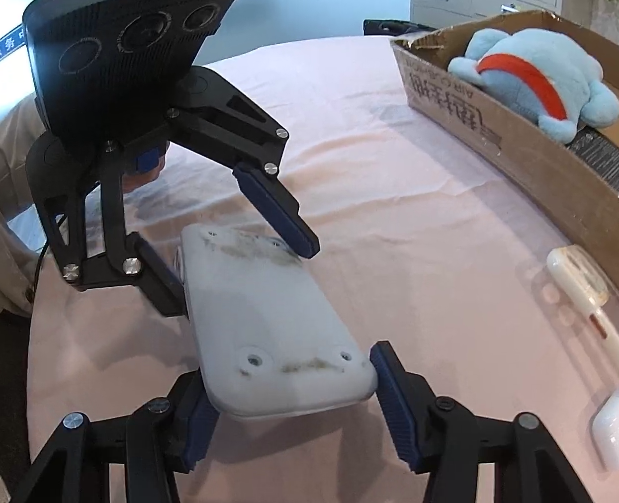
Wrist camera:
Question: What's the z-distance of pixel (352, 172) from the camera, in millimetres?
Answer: 236

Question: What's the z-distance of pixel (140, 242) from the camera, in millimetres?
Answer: 115

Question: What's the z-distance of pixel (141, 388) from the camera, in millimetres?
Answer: 133

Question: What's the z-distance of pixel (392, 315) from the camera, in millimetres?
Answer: 158

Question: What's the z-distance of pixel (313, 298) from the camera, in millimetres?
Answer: 129

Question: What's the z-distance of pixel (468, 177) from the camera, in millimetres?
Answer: 228

